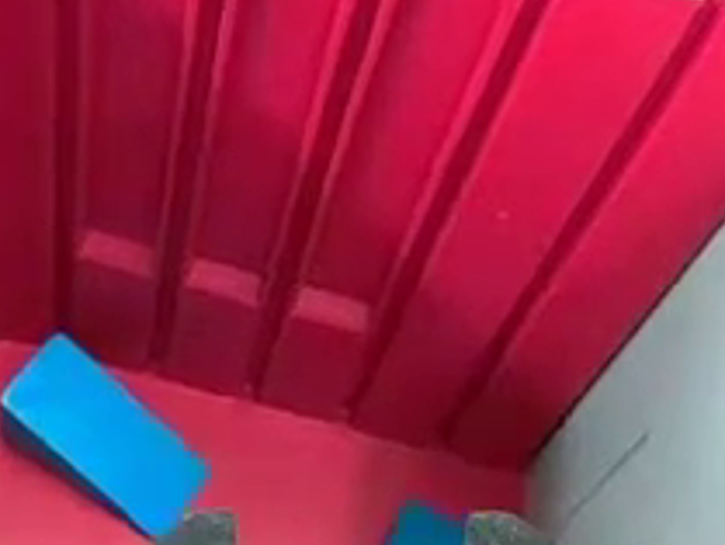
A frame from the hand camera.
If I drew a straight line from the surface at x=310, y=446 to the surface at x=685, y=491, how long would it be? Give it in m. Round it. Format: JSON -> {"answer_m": 0.15}
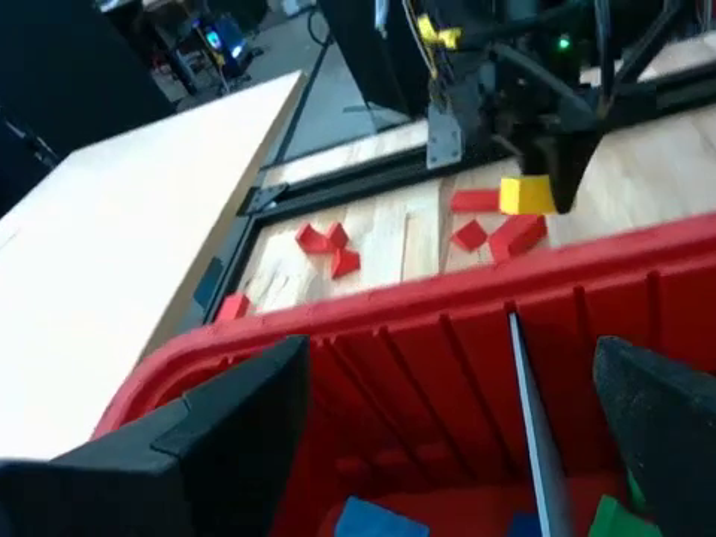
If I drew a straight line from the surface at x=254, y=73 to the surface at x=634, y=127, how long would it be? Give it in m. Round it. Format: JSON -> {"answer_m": 4.30}
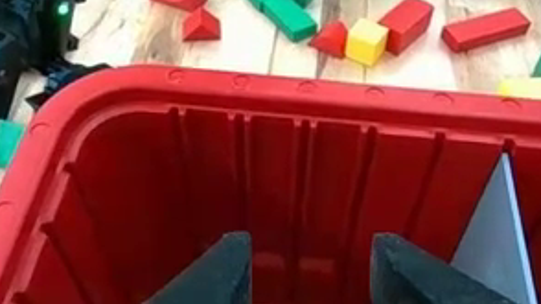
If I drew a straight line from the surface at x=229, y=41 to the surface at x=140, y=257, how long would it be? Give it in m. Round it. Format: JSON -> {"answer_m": 0.31}
